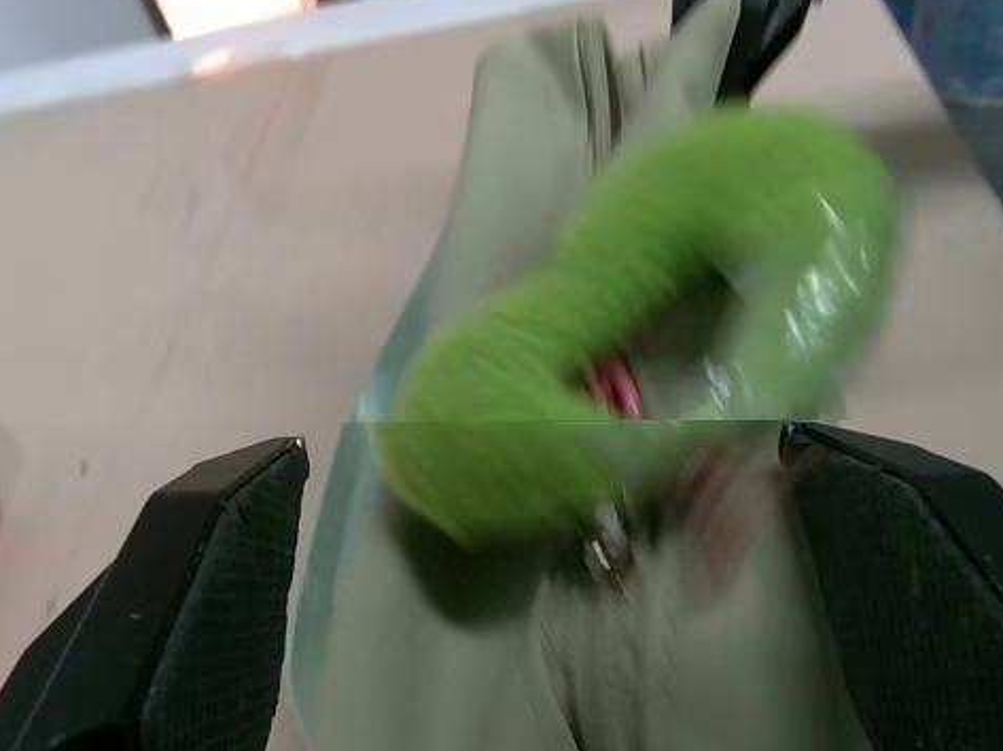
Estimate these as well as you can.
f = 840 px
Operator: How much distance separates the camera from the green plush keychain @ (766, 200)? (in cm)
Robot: Around 10.6 centimetres.
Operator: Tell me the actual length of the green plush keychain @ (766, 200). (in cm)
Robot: Around 7.2 centimetres.
